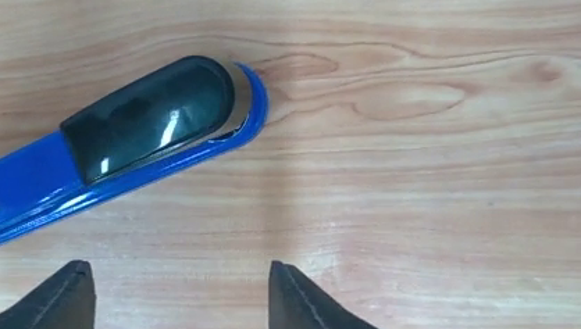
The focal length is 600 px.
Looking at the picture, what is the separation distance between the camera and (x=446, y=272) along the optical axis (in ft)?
0.85

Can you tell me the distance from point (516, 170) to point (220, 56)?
12.9cm

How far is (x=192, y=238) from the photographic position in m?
0.26

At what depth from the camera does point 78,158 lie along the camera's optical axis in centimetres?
20.4

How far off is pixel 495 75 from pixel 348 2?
6.6cm

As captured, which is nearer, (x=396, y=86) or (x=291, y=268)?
(x=291, y=268)

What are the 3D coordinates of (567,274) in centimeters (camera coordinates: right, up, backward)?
(11.0, -4.5, -26.1)

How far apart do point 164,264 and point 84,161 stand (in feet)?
0.24

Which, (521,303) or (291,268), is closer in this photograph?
(291,268)

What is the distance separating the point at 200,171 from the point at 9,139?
90 millimetres

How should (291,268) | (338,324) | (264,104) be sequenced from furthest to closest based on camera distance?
(264,104), (291,268), (338,324)

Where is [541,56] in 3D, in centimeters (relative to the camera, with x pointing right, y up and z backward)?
(9.7, 4.2, -26.0)

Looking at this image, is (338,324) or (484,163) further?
(484,163)

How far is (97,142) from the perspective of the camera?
0.659 ft

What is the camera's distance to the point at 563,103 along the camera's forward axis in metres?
0.26

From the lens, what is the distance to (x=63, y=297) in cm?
10.8

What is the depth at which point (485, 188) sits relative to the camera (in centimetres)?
26.0

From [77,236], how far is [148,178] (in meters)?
0.06

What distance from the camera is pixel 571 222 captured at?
26.1cm

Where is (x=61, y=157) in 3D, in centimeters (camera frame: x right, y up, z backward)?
(-8.3, 0.3, -20.6)

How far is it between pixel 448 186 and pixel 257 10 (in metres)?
0.11

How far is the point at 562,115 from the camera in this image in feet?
0.85

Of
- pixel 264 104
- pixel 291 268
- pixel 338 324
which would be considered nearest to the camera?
pixel 338 324
